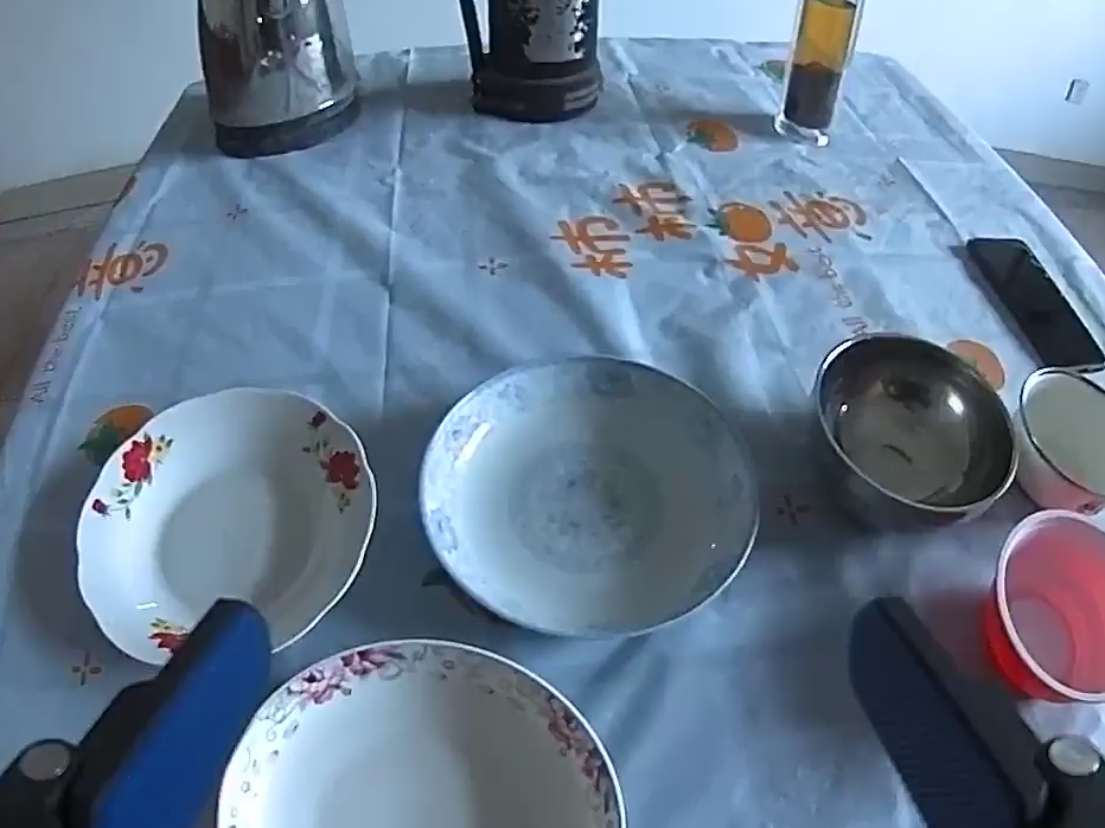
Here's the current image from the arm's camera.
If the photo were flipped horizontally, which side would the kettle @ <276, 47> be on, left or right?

Right.

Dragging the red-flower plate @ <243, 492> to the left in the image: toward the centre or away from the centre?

Away from the centre.

